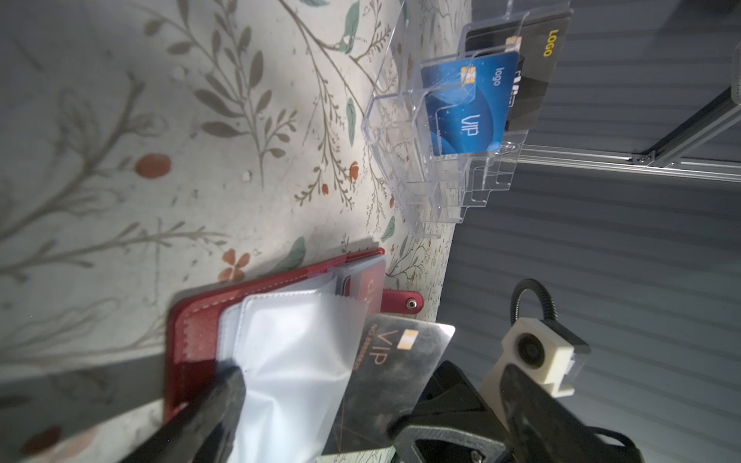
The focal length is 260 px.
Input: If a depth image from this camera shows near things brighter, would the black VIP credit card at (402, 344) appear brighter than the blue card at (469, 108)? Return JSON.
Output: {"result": "yes"}
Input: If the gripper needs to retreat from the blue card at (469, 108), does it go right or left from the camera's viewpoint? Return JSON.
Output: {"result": "left"}
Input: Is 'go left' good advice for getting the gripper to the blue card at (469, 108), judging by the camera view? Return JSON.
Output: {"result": "no"}
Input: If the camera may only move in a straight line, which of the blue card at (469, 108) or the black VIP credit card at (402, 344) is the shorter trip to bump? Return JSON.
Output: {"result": "the black VIP credit card"}
